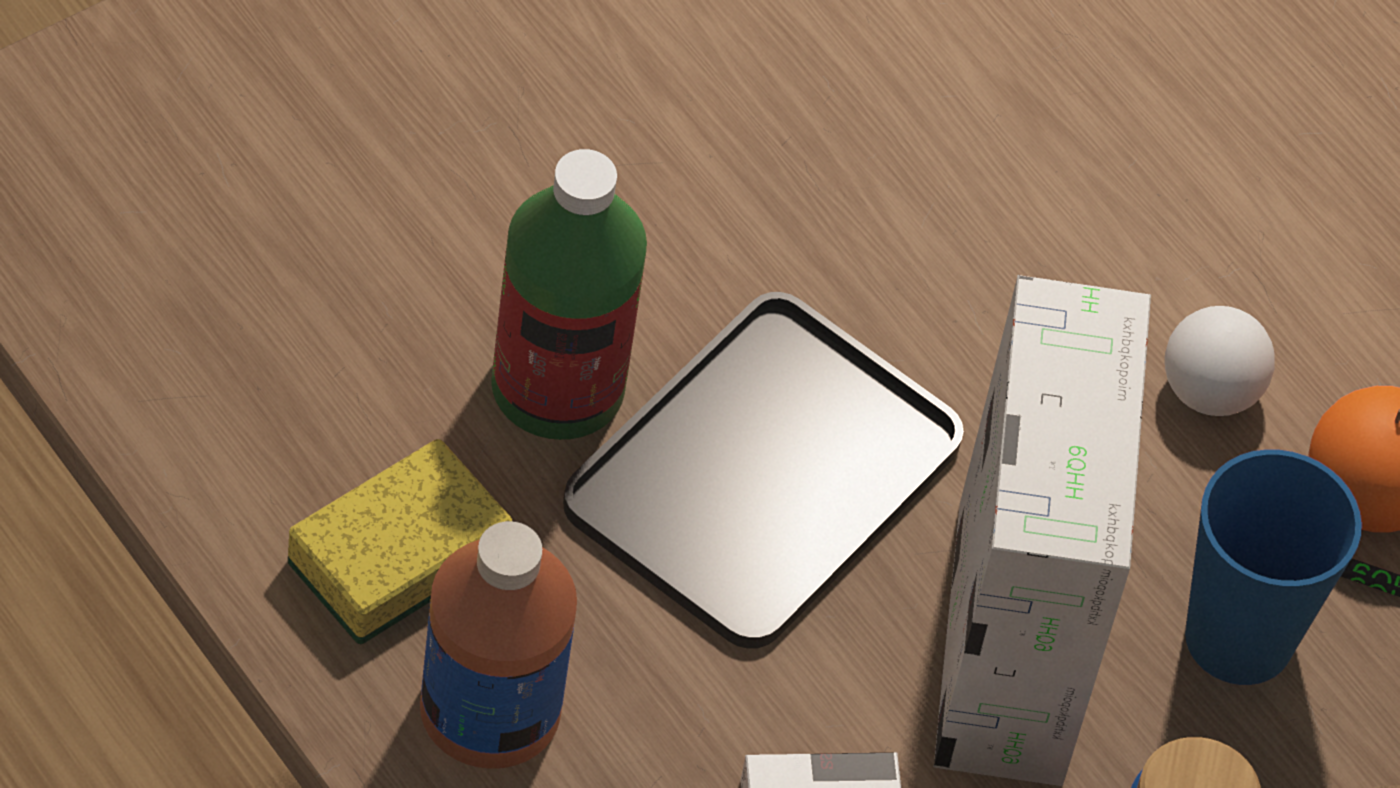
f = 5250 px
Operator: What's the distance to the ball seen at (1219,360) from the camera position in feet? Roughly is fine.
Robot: 9
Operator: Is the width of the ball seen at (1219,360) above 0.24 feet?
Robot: no
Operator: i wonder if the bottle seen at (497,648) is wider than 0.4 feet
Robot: no
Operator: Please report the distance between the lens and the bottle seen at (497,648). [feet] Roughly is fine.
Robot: 8
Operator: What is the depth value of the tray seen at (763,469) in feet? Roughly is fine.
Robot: 9
